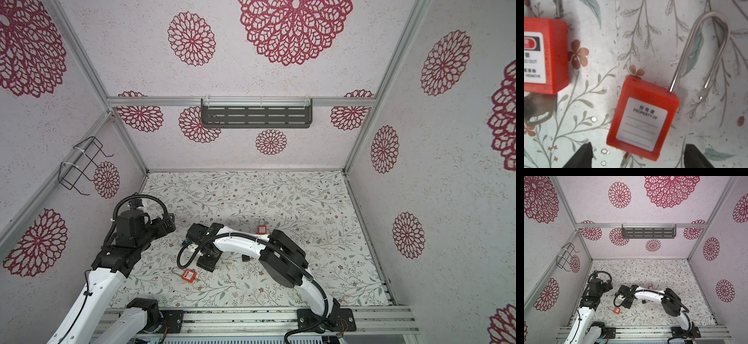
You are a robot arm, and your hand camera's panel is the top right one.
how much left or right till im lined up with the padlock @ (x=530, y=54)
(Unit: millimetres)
Should be 67 mm to the left.
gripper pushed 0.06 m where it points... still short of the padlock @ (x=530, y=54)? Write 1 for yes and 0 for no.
0
